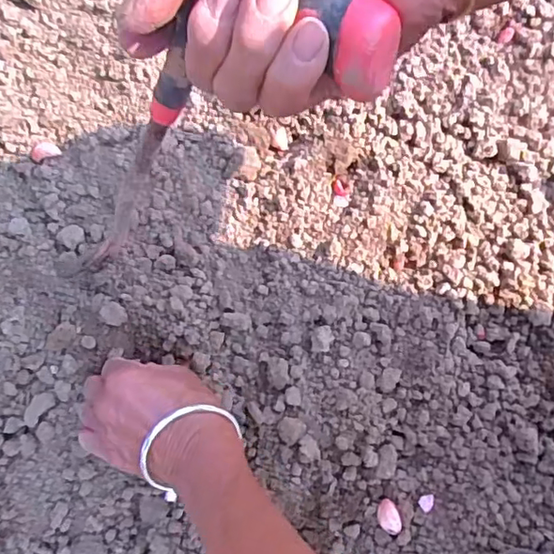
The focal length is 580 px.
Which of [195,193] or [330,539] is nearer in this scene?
[330,539]

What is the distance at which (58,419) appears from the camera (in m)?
0.449

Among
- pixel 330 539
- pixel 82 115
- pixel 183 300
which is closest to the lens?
pixel 330 539

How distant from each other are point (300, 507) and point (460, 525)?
0.390ft

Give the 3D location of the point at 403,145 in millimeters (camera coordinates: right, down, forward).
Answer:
(112, -117, 517)

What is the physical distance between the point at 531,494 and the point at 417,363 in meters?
0.126

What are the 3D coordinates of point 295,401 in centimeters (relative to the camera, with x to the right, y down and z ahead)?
(1.4, 9.6, 45.0)

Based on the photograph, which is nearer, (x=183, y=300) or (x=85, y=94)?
(x=183, y=300)

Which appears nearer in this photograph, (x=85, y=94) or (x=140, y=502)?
(x=140, y=502)

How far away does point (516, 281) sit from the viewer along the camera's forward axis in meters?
0.465

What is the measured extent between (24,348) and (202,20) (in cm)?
35.1

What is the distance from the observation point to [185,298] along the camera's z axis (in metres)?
0.475

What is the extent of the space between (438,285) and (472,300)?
0.029m

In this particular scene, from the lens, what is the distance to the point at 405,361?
1.525 ft

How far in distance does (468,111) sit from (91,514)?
1.498 feet

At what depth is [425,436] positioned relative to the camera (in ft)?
1.473

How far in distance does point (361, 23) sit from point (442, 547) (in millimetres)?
381

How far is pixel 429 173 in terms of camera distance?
1.668 feet

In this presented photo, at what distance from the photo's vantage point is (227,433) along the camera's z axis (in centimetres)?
36.8

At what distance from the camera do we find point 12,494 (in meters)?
0.436

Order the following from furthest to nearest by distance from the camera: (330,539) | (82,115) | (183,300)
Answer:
(82,115) → (183,300) → (330,539)

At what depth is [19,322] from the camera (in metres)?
0.474

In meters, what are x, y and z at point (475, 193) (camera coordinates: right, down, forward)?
(0.171, -0.072, 0.501)
